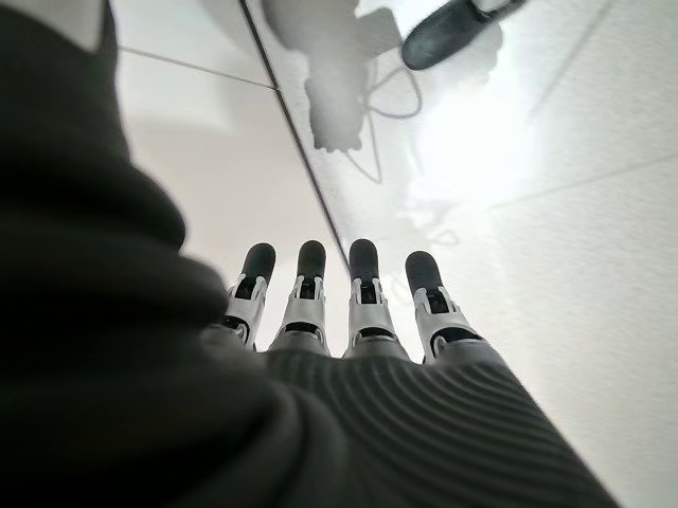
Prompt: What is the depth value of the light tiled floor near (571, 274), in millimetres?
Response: 502 millimetres

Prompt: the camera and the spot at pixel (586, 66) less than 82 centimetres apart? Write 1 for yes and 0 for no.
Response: 1

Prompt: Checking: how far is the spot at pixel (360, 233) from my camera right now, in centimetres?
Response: 57.7 centimetres

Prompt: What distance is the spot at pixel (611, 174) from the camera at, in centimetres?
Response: 44.2 centimetres

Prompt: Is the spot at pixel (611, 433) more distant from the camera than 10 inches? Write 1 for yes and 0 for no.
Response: 1

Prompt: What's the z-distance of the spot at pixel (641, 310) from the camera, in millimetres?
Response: 488 millimetres

